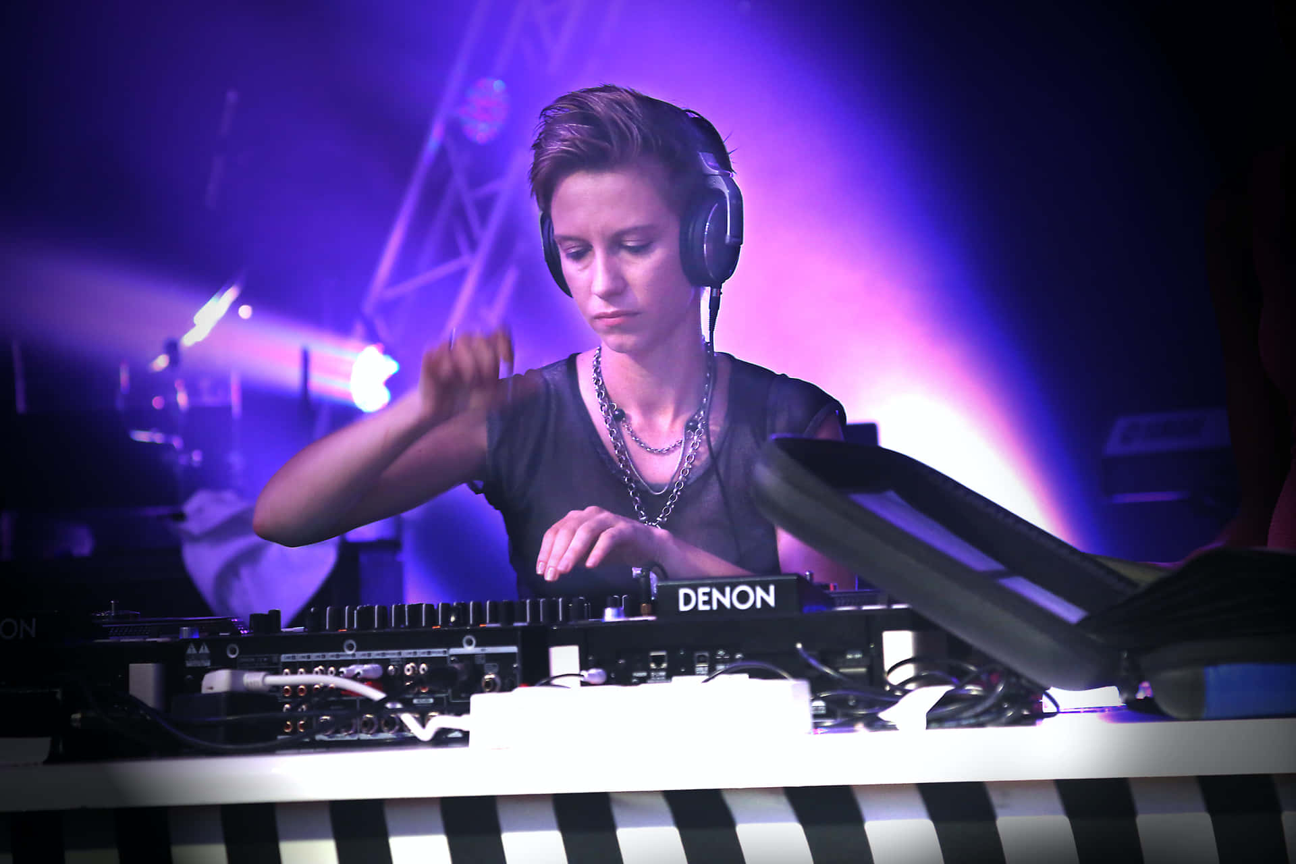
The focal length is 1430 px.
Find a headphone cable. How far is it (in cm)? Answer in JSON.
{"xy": [709, 446], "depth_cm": 134.9}
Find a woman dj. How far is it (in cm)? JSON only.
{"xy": [591, 407], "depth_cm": 137.1}
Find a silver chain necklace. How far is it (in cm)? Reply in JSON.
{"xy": [624, 455], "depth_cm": 135.1}
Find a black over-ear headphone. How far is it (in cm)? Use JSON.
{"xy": [694, 223], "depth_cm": 134.1}
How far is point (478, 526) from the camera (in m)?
1.38
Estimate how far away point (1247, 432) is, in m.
1.30
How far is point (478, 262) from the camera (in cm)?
143.2
